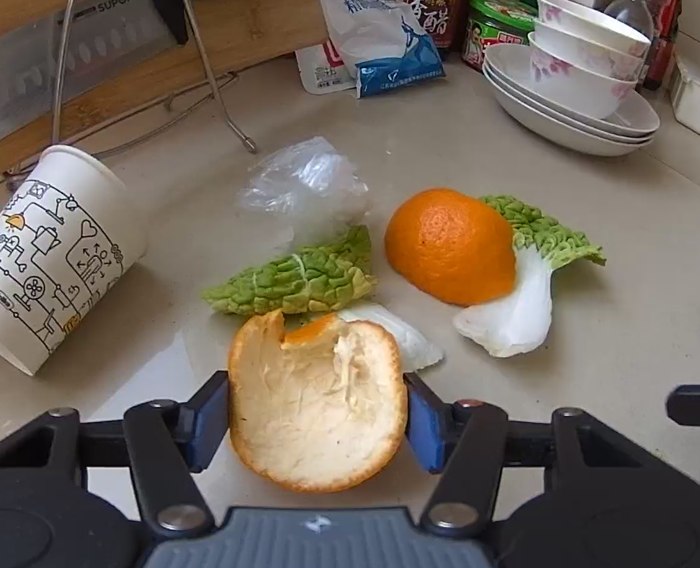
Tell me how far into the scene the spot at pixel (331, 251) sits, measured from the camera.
215 mm.
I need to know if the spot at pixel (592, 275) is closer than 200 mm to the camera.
No.
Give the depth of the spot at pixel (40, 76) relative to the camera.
174 mm.
